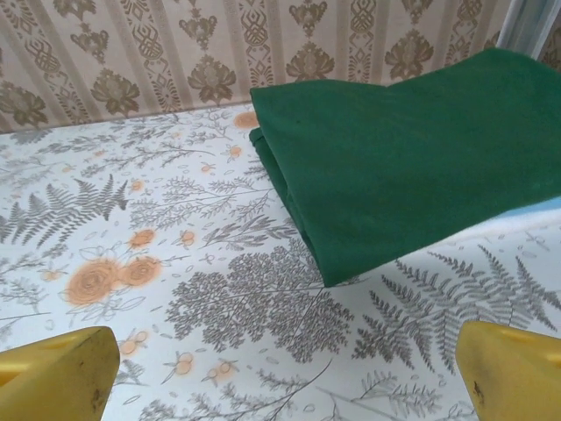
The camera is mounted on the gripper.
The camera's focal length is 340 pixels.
> Which lies at a shorter distance from the camera: the blue shirt @ (x=535, y=215) or the point at (x=346, y=265)?
The point at (x=346, y=265).
> what depth is the green shirt @ (x=412, y=167) at
[millimeters]
281 mm.
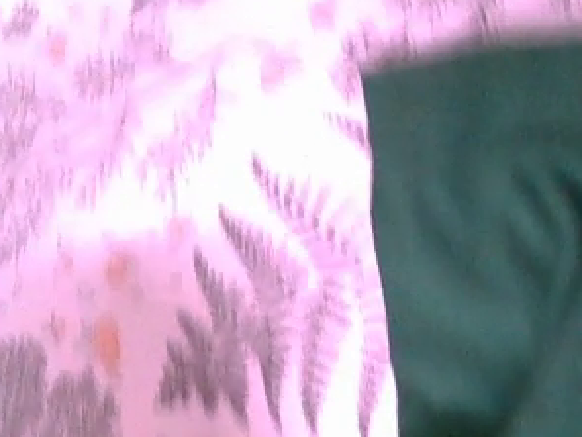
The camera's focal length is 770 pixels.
> Which lies at a shorter distance from the camera: the point at (x=541, y=328) or the point at (x=20, y=385)?
The point at (x=541, y=328).
> what depth is the point at (x=157, y=75) at
[millimeters]
285 mm.
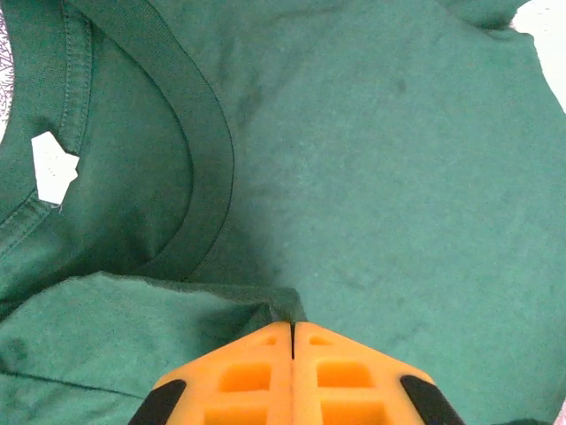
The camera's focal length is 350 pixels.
> Which lies at a shorter distance from the camera: the white tag @ (x=53, y=166) or the ribbed collar @ (x=209, y=150)?
The white tag.
> what depth is the point at (x=110, y=292) at
[millimeters]
170 mm.
